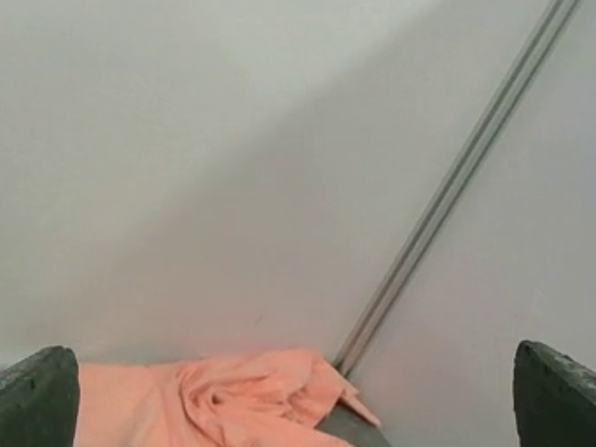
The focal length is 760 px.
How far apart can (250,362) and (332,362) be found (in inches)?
8.62

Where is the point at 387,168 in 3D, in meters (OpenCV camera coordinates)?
(0.129, -0.078, 1.098)

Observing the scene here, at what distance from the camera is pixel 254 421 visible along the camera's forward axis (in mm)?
992

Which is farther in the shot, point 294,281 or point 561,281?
point 294,281

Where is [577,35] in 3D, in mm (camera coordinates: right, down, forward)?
(387, -259, 1056)

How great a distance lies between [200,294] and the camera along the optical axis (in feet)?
3.418

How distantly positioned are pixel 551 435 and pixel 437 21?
93.4 centimetres

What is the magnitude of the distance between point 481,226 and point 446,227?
0.215 feet

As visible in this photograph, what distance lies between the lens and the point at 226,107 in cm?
90.1

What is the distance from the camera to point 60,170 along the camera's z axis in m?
0.835

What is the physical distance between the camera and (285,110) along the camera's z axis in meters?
0.950

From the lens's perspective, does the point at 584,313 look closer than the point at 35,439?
No

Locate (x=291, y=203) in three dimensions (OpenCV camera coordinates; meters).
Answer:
(-0.010, -0.026, 1.038)

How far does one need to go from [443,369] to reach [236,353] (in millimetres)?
315

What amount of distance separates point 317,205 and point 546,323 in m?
0.353

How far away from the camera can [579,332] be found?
0.981 m

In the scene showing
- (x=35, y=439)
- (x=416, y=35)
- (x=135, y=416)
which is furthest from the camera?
(x=416, y=35)

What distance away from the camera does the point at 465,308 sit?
1.126 meters

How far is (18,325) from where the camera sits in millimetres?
914

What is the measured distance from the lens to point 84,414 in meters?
0.888

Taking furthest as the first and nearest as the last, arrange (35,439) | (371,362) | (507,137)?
(371,362) → (507,137) → (35,439)

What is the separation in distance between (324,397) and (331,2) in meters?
0.579

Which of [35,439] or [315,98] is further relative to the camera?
[315,98]
